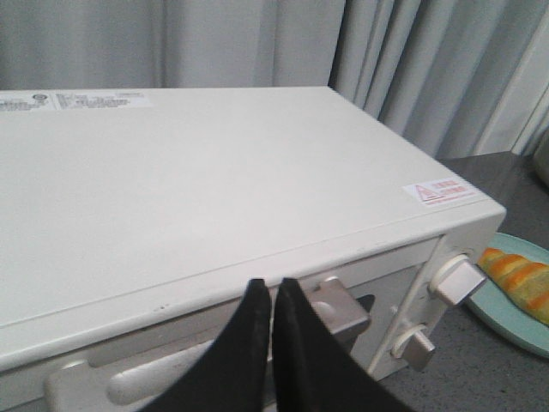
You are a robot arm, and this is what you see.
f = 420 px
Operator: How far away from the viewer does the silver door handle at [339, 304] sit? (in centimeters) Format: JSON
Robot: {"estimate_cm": 19.3}
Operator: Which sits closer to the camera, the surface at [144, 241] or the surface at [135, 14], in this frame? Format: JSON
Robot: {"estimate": "surface at [144, 241]"}
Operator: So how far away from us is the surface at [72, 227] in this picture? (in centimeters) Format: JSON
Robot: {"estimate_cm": 17.9}
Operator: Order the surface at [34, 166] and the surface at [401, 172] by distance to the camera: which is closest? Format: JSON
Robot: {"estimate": "surface at [34, 166]"}
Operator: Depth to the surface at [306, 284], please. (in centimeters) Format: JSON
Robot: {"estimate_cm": 19.7}
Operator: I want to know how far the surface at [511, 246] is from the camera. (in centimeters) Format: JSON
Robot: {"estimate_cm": 55.3}
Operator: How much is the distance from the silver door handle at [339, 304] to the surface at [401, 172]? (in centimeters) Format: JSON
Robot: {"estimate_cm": 11.0}
